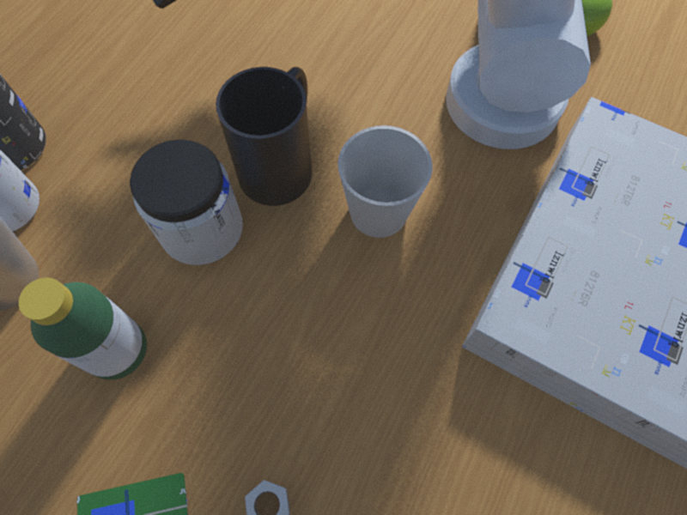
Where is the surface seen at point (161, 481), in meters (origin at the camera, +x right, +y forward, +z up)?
(-0.148, 0.447, -0.183)

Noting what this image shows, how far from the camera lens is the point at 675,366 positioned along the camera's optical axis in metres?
0.434

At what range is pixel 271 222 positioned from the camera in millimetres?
546

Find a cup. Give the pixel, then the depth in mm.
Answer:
[383,178], 545 mm

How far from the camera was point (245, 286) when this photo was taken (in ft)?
1.700

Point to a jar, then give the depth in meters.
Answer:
(186,201), 0.442 meters

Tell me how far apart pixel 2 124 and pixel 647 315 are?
0.598 metres

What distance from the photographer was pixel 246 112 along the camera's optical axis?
52.1cm

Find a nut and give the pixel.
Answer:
(263, 489)

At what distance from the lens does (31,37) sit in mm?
644

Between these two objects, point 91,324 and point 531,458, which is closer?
point 91,324

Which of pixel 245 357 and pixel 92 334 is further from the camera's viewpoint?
pixel 245 357

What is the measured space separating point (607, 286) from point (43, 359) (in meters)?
0.495

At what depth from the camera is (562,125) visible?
597 mm

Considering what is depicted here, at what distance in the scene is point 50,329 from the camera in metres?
0.381

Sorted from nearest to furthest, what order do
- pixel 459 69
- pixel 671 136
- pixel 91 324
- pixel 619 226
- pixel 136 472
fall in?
pixel 91 324 → pixel 136 472 → pixel 619 226 → pixel 671 136 → pixel 459 69

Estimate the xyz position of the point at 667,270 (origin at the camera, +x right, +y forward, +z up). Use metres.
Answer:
(0.277, 0.467, -0.011)

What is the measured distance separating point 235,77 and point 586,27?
0.407 metres

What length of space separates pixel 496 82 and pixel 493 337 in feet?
0.776

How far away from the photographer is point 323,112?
602 millimetres

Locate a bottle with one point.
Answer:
[83, 328]
